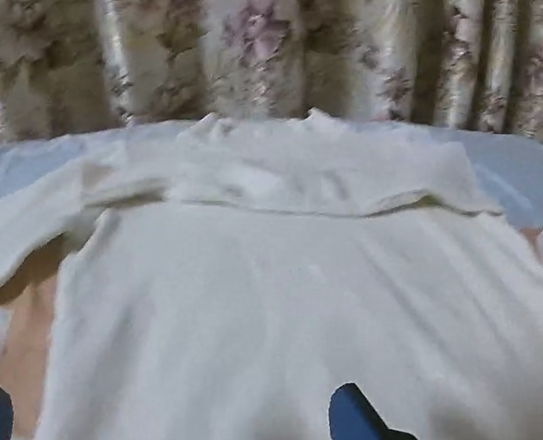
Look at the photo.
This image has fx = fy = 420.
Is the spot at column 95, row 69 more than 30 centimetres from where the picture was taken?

yes

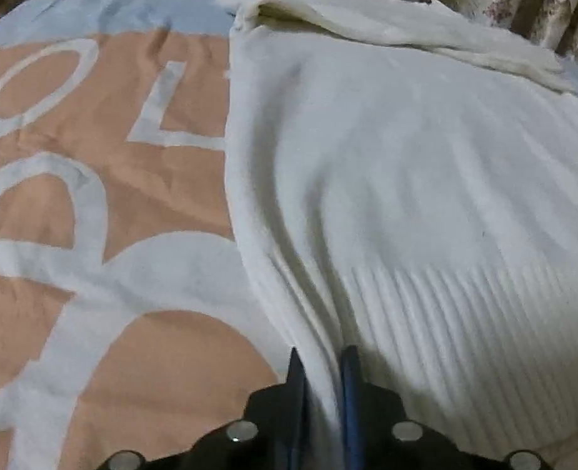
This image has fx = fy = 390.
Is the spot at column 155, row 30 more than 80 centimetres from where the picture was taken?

no

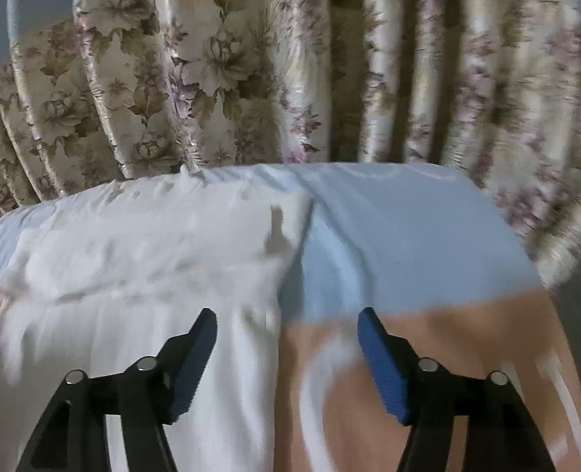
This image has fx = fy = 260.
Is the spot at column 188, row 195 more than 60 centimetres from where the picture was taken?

no

